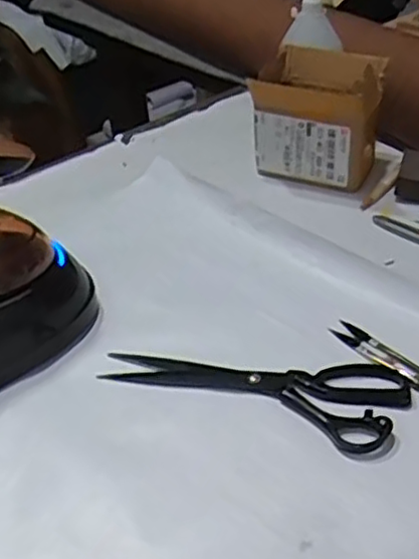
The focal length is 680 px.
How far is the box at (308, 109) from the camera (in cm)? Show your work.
Opposite edges: (318, 49), (319, 186)
Real size across the view ≈ 15.9 cm
Apparent size = √((319 - 318)² + (186 - 49)²) = 137 px
Distance from the camera = focal length × real size / apparent size = 680 × 15.9 / 137 = 78.9 cm
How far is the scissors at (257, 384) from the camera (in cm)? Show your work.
Opposite edges: (98, 376), (411, 388)
Real size across the view ≈ 25.1 cm
Apparent size = √((411 - 98)² + (388 - 376)²) = 313 px
Distance from the camera = focal length × real size / apparent size = 680 × 25.1 / 313 = 54.5 cm
